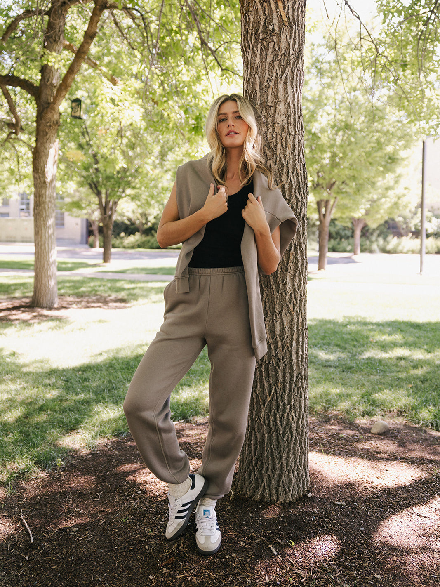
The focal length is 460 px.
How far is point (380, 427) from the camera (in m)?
3.811
